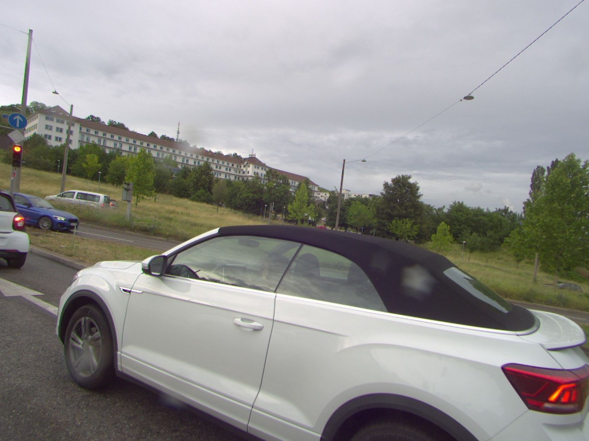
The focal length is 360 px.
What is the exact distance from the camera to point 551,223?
2658 centimetres

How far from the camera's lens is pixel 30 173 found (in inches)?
2673

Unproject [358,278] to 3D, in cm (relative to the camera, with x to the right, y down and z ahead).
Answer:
(51, 45, 292)

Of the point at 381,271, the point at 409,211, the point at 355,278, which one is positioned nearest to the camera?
the point at 381,271

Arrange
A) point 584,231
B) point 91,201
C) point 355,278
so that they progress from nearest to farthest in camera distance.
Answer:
1. point 355,278
2. point 584,231
3. point 91,201

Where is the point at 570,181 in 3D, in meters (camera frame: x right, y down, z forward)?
(19.70, -2.70, 25.76)

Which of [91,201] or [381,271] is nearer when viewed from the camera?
[381,271]

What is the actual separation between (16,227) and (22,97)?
2556 centimetres

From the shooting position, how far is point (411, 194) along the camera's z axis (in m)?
76.6

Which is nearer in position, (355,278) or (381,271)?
(381,271)

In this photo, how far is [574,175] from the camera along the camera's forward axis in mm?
27140

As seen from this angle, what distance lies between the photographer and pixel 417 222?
244 ft

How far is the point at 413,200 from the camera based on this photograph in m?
75.5

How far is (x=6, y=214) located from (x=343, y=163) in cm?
3948

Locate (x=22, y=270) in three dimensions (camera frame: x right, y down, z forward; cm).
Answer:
(-543, 96, 729)

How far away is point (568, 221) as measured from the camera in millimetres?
27246

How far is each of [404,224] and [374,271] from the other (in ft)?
230

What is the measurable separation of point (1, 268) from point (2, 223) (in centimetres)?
92

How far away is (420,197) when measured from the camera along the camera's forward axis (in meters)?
77.7

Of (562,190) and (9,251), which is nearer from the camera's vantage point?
(9,251)

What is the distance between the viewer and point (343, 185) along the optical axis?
4446cm

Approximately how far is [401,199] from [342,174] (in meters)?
35.5

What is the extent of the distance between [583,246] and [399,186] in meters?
52.2
